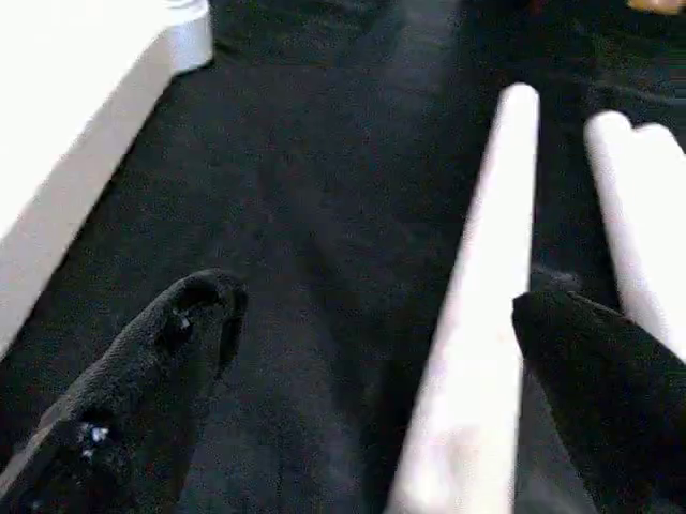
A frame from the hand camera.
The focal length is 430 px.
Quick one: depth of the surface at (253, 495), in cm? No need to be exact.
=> 16 centimeters.
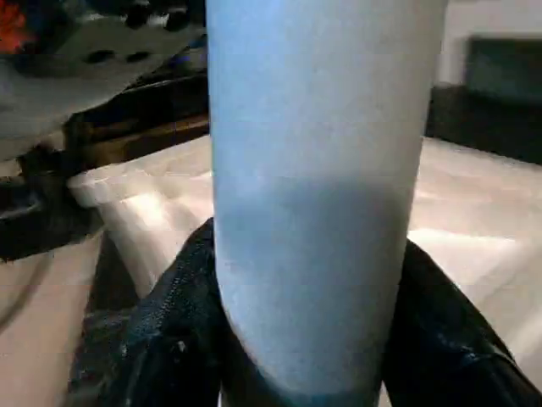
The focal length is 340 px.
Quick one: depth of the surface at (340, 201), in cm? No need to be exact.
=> 6 centimeters.
